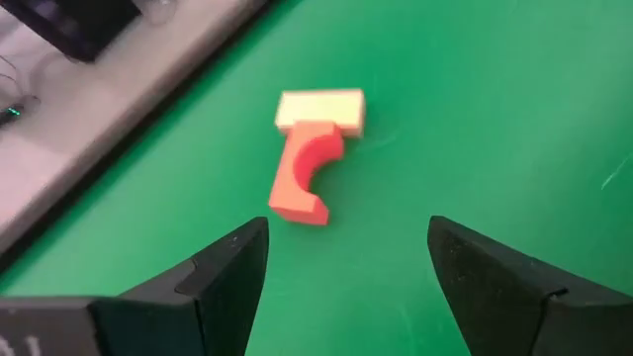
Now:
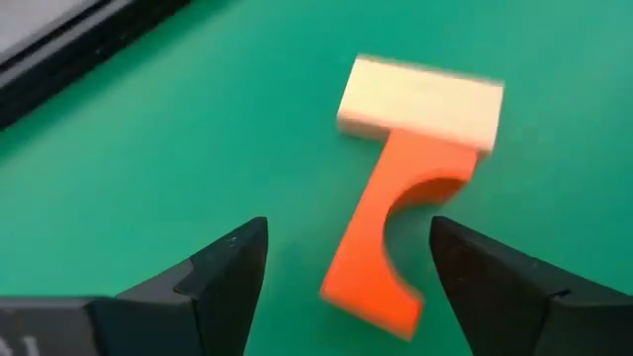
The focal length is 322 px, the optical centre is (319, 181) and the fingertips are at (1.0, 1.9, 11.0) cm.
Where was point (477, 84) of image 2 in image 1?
[346, 95]
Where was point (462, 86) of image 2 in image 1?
[337, 97]
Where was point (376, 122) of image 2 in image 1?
[293, 122]
